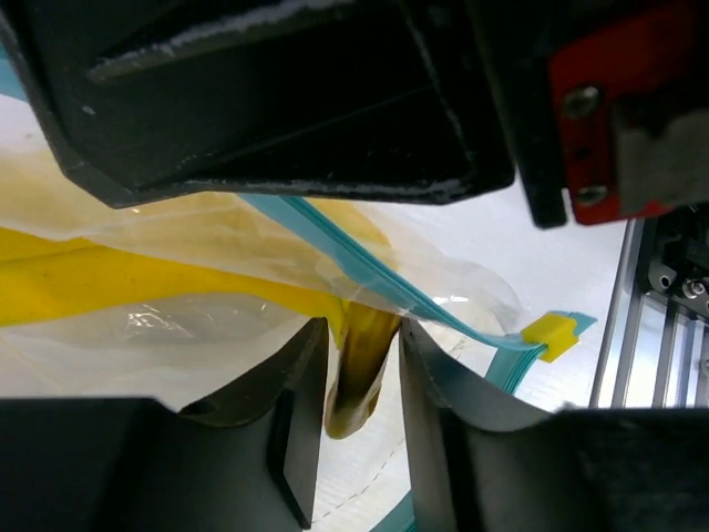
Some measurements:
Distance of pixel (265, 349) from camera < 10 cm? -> no
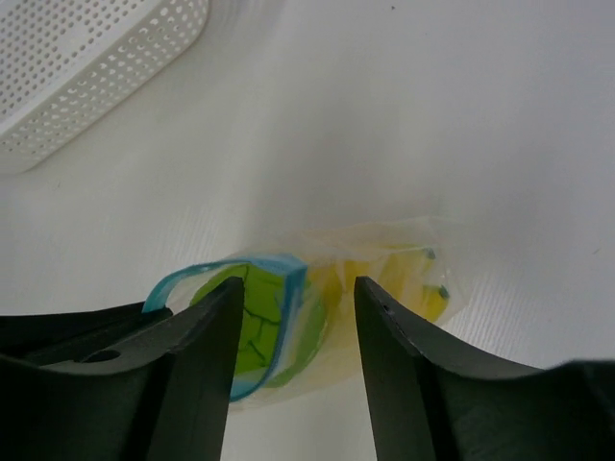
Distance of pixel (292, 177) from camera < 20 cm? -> no
